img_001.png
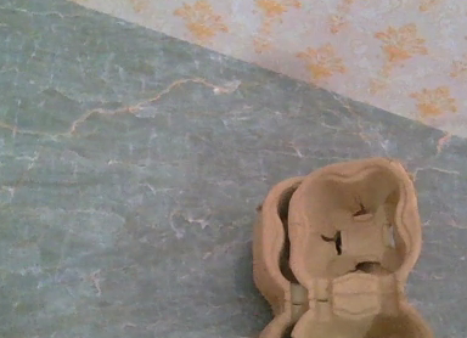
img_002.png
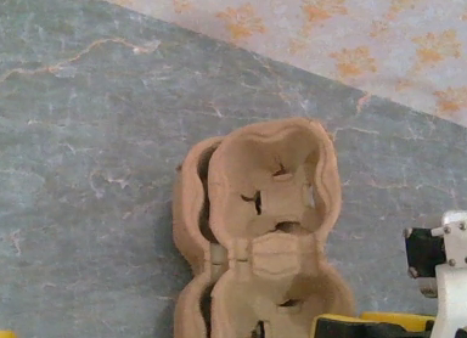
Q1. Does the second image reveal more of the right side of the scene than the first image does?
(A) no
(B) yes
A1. (B) yes

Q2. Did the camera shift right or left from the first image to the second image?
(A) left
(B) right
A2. (B) right

